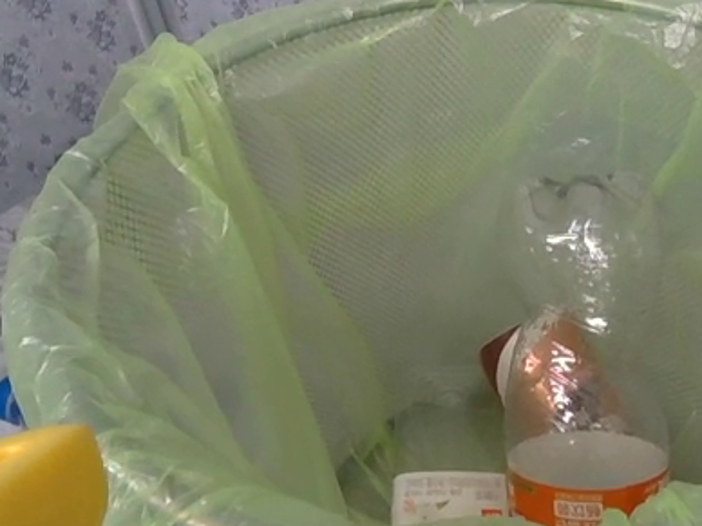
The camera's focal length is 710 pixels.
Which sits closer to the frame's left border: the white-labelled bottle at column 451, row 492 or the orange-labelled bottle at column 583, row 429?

The white-labelled bottle.

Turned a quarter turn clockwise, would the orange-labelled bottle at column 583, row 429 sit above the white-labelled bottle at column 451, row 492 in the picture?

No.

